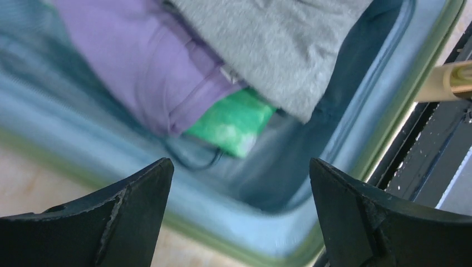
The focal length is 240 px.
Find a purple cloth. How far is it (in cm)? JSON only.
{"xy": [155, 64], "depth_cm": 22.8}
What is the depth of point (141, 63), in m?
0.224
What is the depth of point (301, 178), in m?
0.278
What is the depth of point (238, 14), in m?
0.250
